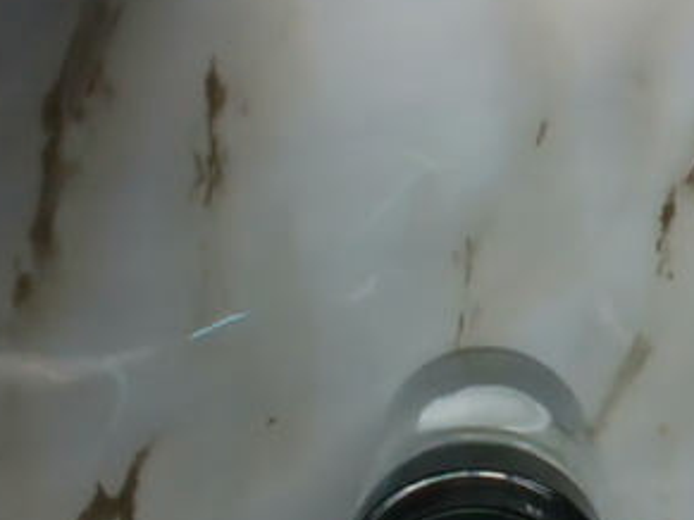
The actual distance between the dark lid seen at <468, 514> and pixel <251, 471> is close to 14cm.
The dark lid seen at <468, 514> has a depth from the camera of 23cm.
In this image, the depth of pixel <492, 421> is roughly 27cm.
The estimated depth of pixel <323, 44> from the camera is 33cm.
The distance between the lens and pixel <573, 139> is 32cm.
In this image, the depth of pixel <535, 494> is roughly 24cm.
